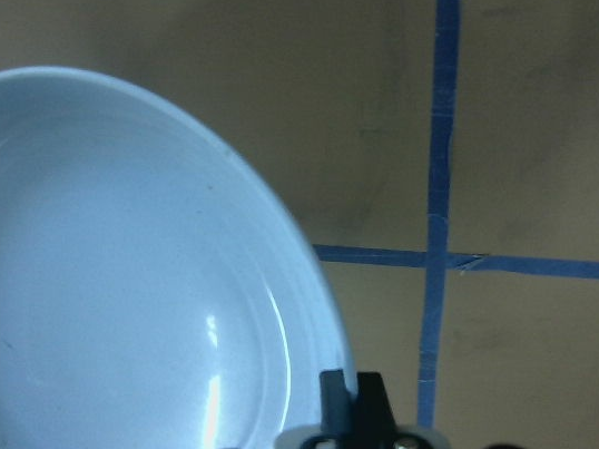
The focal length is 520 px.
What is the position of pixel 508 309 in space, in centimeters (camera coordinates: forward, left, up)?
(27.1, -11.0, -4.5)

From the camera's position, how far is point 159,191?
0.591 feet

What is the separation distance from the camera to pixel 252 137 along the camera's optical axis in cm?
25.8

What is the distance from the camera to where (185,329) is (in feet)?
0.629

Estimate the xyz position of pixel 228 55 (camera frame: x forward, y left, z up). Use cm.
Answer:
(24.0, 3.3, 7.9)

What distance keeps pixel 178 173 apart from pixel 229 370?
0.243 feet

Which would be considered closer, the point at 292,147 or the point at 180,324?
the point at 180,324

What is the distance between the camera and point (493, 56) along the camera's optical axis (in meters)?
0.214

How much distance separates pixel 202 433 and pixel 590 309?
0.198 m

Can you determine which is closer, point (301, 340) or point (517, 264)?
point (301, 340)

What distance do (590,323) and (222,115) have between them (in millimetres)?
215

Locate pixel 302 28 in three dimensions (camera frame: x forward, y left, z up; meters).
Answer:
(0.227, -0.001, 0.086)

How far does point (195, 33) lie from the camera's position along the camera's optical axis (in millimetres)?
240

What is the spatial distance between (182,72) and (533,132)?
0.541 feet

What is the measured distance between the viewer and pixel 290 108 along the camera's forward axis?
0.807ft

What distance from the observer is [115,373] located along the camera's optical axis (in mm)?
199

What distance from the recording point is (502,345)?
11.12 inches

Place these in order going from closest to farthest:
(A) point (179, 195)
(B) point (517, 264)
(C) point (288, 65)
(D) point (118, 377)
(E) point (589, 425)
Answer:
(A) point (179, 195), (D) point (118, 377), (C) point (288, 65), (B) point (517, 264), (E) point (589, 425)

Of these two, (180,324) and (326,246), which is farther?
(326,246)

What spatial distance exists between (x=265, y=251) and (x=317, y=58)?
0.103 m

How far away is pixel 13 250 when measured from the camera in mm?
198

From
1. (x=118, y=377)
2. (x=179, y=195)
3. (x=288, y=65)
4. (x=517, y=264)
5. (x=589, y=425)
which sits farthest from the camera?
(x=589, y=425)

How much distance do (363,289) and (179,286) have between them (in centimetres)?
12.5
